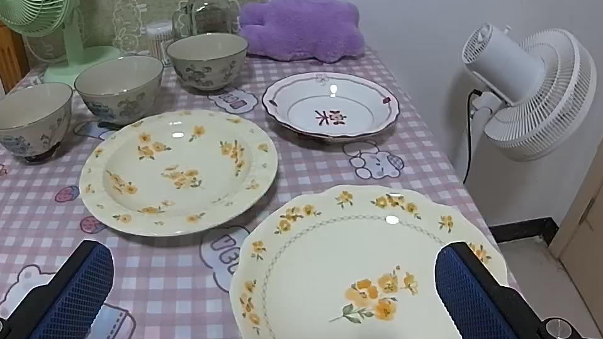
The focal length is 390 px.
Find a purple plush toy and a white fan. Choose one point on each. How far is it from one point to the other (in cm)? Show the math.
Purple plush toy: pixel (289, 27), depth ≈ 66.0 cm
White fan: pixel (541, 82), depth ≈ 59.7 cm
Offset across the image ≈ 48.1 cm
Depth offset = 66.0 - 59.7 = 6.3 cm
Straight-line distance = √(offset across the image² + depth offset²) = √(48.1² + 6.3²) = 48.5 cm
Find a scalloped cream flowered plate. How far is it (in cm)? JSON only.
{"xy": [174, 173], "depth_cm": 41.1}
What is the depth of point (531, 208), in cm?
112.3
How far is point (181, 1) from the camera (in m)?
0.717
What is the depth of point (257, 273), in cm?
27.8
